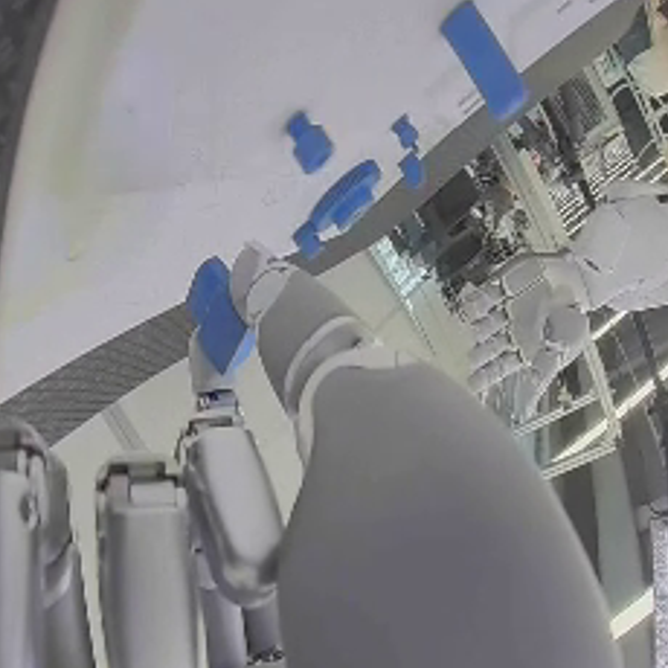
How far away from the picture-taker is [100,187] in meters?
0.094

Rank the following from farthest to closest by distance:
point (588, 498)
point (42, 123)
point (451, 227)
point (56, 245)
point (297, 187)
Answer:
point (588, 498) → point (451, 227) → point (297, 187) → point (56, 245) → point (42, 123)

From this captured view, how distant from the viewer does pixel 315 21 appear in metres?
0.095

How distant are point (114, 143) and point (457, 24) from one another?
120 mm

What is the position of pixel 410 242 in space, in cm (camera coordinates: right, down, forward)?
(37.8, -36.6, 193.9)

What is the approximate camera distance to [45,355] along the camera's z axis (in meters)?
0.149

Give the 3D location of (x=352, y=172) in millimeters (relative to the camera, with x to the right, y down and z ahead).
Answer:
(14, -91, 274)

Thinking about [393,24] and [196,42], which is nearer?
[196,42]

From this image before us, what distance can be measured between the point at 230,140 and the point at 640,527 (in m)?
2.889

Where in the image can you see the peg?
(219, 309)

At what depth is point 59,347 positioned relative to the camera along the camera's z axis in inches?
6.07

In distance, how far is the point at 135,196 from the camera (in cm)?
11.0

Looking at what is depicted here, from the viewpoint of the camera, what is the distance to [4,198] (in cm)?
8.2

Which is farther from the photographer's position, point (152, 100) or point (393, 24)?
point (393, 24)

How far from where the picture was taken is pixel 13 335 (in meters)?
0.119

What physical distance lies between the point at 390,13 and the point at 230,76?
0.179 feet

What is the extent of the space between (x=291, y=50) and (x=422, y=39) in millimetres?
67

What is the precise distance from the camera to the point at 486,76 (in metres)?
0.131
